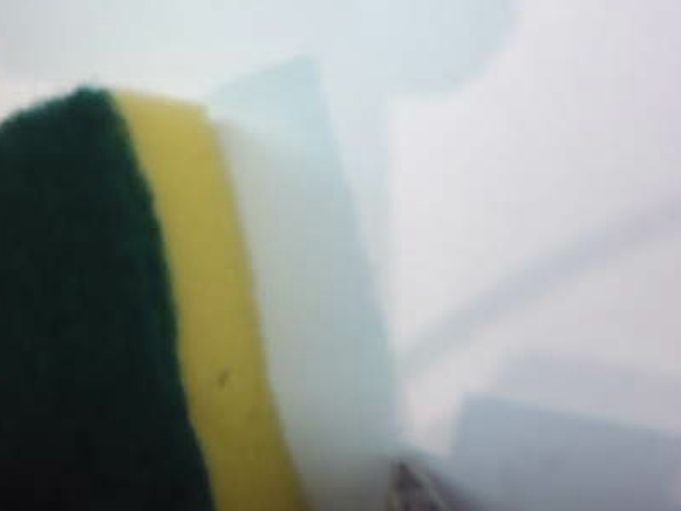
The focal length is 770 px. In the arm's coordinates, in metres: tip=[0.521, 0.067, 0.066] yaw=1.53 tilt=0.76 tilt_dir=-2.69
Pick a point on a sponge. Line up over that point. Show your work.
Sponge: pixel (7, 339)
Going straight down, the gripper lands at: (189, 472)
Error right in the image ≈ -0.018 m
Error up in the image ≈ 0.015 m
Image right, in the arm's axes = (cos(yaw), sin(yaw)) = (cos(1.53), sin(1.53)) = (0.041, 0.999)
Image up, in the arm's axes = (-sin(yaw), cos(yaw)) = (-0.999, 0.041)
Move = error right × image right + error up × image up = -0.018 × (0.041, 0.999) + 0.015 × (-0.999, 0.041) = (-0.016, -0.017) m
Target = tip + move = (0.521, 0.067) + (-0.016, -0.017) = (0.505, 0.050) m
Length of the move = √((-0.016)² + (-0.017)²) = 0.023 m
Lined up before moving (within 0.02 m)? 0.023 ≥ 0.02, so no
